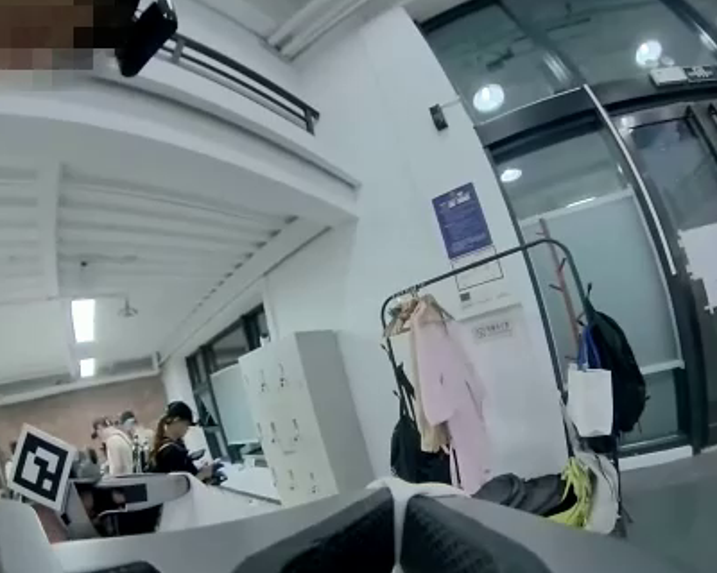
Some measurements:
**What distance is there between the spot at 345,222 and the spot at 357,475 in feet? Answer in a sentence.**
I'd say 6.7 ft.

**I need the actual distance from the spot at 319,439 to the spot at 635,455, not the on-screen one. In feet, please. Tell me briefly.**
Around 7.7 ft, point to point.

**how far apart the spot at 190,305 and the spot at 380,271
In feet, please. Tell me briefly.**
Best guess: 9.7 ft.

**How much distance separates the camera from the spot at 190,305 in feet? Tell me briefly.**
11.8 ft.

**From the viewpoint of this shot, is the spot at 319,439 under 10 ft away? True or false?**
true

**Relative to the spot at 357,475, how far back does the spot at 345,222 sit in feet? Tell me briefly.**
By about 1.6 ft.

